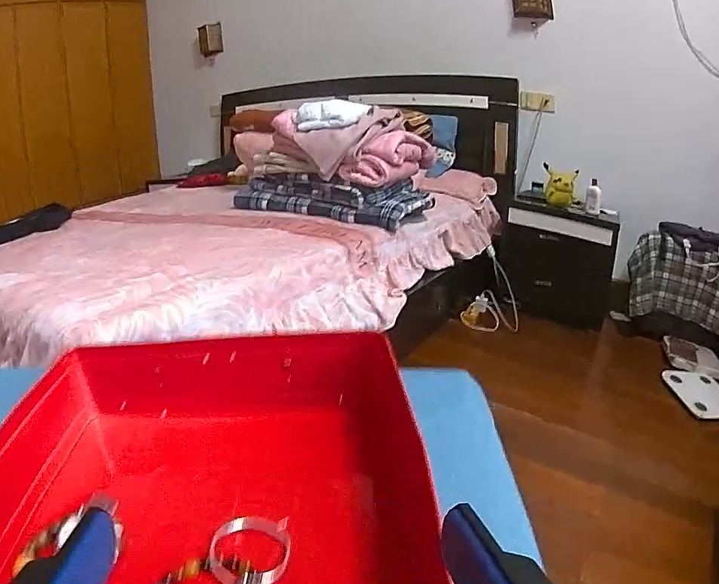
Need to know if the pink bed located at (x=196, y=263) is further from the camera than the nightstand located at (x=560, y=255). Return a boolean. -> false
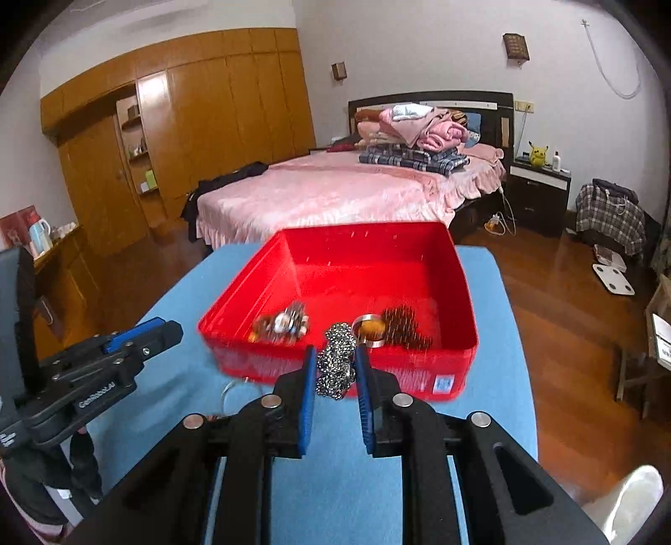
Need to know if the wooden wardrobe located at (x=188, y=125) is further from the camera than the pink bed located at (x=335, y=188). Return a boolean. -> true
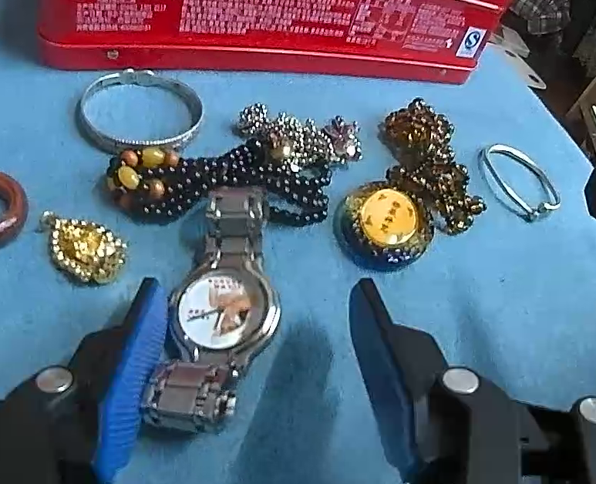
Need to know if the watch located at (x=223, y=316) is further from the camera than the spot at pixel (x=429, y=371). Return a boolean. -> true
